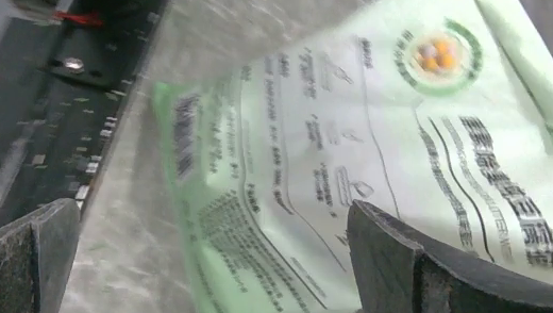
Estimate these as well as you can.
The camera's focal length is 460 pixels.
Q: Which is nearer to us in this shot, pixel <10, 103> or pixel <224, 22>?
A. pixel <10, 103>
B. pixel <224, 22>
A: A. pixel <10, 103>
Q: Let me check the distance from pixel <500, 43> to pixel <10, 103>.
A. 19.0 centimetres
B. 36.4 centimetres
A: B. 36.4 centimetres
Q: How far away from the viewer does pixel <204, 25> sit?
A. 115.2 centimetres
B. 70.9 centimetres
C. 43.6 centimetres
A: C. 43.6 centimetres
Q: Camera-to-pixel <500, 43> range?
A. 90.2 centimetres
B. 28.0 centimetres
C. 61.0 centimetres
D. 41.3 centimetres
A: B. 28.0 centimetres
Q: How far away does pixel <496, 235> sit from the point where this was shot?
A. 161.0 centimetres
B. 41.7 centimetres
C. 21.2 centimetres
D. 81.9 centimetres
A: C. 21.2 centimetres
